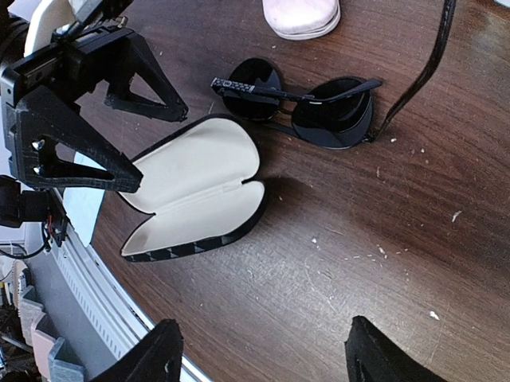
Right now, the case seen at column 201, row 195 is 5.5 in from the gripper tips.
